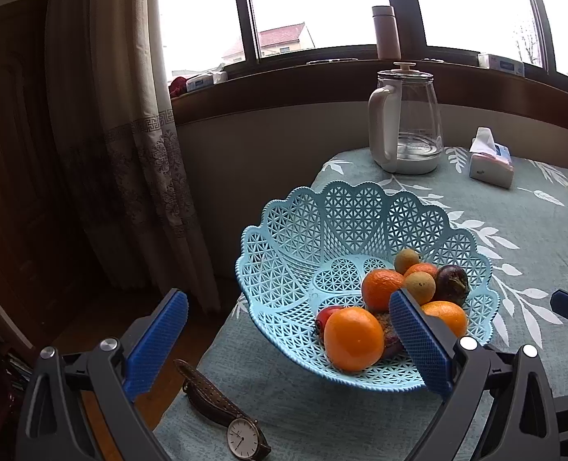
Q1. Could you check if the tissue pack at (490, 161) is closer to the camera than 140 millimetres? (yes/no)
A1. No

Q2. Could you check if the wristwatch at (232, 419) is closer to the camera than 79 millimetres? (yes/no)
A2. No

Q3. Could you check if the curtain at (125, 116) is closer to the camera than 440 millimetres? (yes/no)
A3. No

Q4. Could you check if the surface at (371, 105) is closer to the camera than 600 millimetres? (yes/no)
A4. Yes

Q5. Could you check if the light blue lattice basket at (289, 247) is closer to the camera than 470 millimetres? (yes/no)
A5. Yes

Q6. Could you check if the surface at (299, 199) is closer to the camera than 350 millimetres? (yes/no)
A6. Yes

